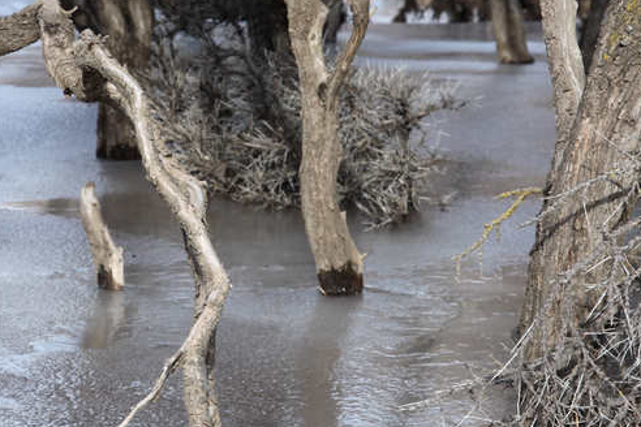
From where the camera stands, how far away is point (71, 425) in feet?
36.8

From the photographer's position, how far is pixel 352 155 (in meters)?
18.4

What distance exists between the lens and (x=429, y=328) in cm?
1356

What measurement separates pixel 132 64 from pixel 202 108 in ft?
2.40

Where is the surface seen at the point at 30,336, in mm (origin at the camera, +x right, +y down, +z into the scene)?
(-1340, 570, 13462)

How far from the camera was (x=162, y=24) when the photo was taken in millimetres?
21679

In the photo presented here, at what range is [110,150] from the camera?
21.9 meters

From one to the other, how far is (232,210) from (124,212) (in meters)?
0.69

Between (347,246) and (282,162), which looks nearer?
(347,246)

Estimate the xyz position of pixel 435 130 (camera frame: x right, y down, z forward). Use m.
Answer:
(0.95, -0.68, 24.08)

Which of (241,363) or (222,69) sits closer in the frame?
(241,363)

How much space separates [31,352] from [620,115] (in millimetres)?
4136

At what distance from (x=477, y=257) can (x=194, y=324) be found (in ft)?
26.2

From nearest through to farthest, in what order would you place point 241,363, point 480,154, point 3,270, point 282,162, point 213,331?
point 213,331 < point 241,363 < point 3,270 < point 282,162 < point 480,154

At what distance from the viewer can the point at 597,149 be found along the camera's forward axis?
9.76 meters

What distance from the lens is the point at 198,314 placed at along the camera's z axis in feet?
28.0

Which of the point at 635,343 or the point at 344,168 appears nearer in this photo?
the point at 635,343

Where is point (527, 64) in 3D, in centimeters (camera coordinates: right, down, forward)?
(226, -164, 3200)

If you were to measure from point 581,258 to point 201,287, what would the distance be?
154cm

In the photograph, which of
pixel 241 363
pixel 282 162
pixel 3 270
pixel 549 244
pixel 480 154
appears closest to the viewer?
pixel 549 244

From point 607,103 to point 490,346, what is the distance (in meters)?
3.39

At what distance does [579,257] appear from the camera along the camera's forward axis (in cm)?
976

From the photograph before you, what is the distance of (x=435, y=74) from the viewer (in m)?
30.3
